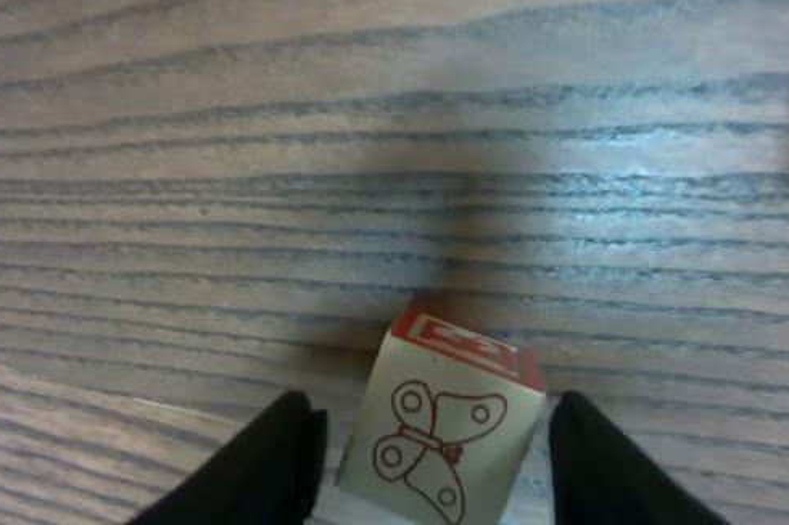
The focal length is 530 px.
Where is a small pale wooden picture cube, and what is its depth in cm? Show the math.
Position in the image: (454, 401)
Edges: (365, 396), (523, 457)
Size in pixels = sqrt((523 - 365)**2 + (457 - 396)**2) = 169 px
Physical size ~ 2.9 cm
Depth = focal length * physical size / size in pixels = 530 * 2.9 / 169 = 9.1 cm
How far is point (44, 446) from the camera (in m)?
0.135
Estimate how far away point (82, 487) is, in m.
0.133
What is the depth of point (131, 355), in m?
0.131
